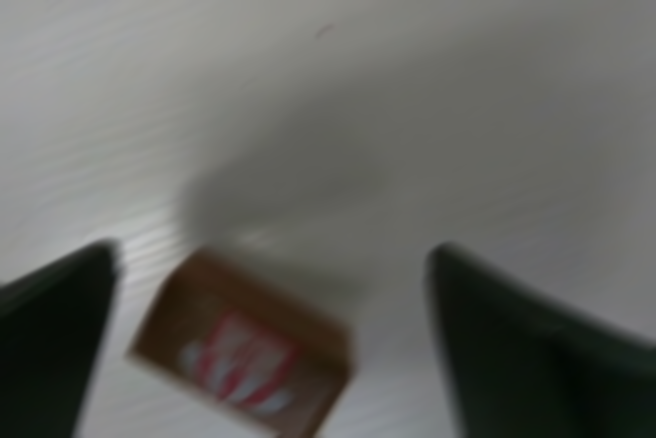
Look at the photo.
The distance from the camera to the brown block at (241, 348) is 15.5cm.
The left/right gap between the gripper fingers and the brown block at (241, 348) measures 0.8cm left.
